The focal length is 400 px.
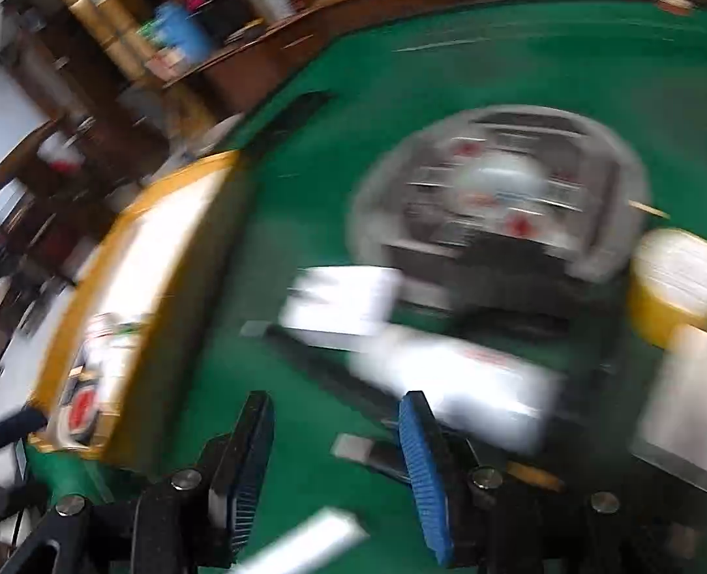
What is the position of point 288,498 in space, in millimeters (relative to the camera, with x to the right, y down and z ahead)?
(-31, 104, 176)

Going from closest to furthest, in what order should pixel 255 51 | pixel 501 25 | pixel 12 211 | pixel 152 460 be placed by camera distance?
pixel 152 460 → pixel 501 25 → pixel 255 51 → pixel 12 211

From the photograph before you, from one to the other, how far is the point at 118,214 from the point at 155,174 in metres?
2.762

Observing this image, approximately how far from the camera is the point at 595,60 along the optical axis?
27.6 centimetres

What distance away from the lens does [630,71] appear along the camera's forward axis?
0.246m

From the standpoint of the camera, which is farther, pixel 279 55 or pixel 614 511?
pixel 279 55

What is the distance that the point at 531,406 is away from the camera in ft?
0.410

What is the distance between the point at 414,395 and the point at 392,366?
0.046 metres

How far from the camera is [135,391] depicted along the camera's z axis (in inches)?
8.63

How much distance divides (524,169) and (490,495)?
21.8 cm

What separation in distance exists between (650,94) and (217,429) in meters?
0.394

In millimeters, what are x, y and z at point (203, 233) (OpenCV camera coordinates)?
(-120, -43, 304)

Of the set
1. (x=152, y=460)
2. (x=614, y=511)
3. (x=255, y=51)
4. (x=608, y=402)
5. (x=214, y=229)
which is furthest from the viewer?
(x=255, y=51)

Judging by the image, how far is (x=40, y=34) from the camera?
7.159 feet

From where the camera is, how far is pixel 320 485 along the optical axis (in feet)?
0.571

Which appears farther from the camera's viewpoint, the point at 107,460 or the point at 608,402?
the point at 107,460

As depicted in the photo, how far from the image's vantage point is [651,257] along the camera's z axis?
0.129 meters

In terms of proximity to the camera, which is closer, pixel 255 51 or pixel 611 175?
pixel 611 175

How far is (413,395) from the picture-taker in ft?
0.381

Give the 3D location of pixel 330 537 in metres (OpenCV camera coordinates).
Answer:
(-0.009, 0.112, 0.154)

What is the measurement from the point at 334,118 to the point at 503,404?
36.1 cm

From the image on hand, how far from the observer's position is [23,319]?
9.545ft

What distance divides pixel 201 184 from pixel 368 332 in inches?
11.08
